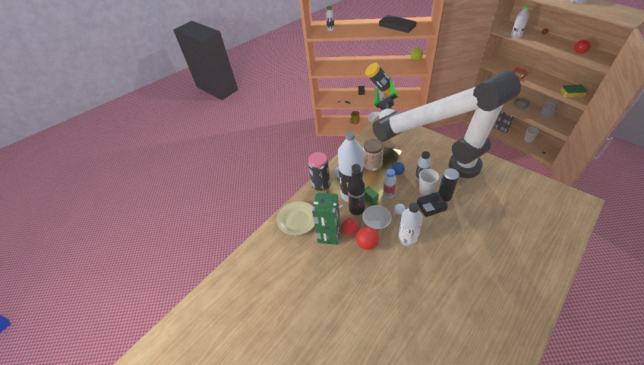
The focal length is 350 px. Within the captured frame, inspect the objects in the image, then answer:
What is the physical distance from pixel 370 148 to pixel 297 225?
41.4cm

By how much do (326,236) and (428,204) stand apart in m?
0.395

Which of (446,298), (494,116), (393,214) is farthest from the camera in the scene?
(393,214)

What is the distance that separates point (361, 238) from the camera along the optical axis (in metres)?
1.158

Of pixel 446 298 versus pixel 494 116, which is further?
pixel 494 116

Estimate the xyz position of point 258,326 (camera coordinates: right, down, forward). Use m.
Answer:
(-0.194, 0.441, 1.060)

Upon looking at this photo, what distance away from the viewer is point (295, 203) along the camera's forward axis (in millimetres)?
1338

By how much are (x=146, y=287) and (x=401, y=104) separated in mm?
1966

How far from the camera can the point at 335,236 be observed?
1.185 m

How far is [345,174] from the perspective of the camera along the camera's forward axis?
1.224m

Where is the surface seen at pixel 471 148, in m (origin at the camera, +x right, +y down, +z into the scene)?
(0.546, -0.124, 1.267)

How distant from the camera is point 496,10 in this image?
6.606 feet

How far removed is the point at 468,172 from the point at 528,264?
0.392m

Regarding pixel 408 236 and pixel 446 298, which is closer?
pixel 446 298

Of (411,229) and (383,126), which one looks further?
(383,126)

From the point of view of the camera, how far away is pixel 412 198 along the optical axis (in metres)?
1.330

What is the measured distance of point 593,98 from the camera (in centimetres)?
184.4

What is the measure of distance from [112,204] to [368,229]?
2.015m

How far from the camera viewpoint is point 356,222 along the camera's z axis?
4.037 feet

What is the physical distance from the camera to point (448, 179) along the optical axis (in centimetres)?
121.4

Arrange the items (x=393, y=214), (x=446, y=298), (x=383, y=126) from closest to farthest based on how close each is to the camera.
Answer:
(x=446, y=298) < (x=393, y=214) < (x=383, y=126)

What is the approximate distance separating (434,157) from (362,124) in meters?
1.287

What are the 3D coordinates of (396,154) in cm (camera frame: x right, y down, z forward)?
(32.1, -11.9, 148.7)
